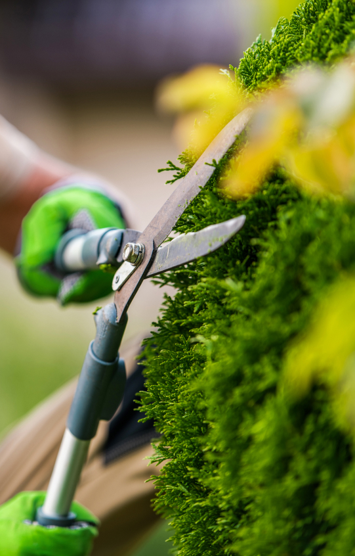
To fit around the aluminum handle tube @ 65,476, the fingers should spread 29 mm.
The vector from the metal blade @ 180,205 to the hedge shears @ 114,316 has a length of 130 mm.
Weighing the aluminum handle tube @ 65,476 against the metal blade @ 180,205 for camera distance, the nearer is the metal blade.
